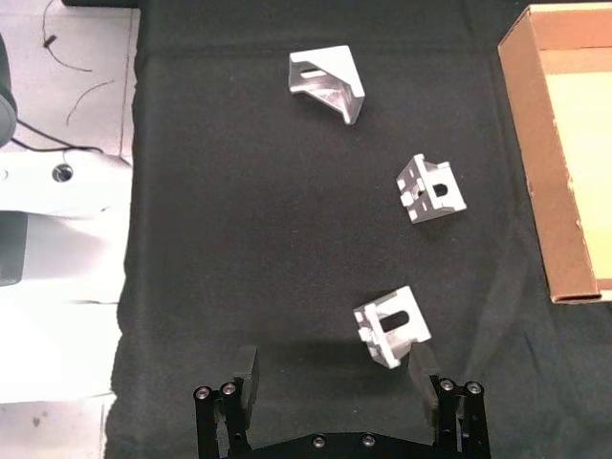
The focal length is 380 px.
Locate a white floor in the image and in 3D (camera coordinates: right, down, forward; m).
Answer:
(62, 344), at (-0.442, 0.209, 0.680)

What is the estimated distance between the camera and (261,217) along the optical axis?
0.25 metres

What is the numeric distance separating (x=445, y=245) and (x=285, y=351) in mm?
127

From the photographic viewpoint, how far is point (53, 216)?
0.72m

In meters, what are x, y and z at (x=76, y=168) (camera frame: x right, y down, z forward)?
(-0.469, -0.126, 0.764)

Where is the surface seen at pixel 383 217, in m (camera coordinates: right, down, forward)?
(0.054, -0.009, 0.257)

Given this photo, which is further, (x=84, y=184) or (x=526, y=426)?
(x=84, y=184)

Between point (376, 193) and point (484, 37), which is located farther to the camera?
point (484, 37)

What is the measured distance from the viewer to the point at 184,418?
0.22 meters

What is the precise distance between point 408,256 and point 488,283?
5.6 centimetres

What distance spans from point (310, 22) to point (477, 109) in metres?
0.14

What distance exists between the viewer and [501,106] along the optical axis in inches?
11.08

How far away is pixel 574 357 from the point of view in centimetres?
24.3

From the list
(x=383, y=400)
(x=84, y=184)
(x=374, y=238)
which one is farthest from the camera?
(x=84, y=184)

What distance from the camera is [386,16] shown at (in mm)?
293

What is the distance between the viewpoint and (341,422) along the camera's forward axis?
0.23 metres

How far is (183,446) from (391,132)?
24.4cm

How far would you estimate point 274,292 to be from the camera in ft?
0.79
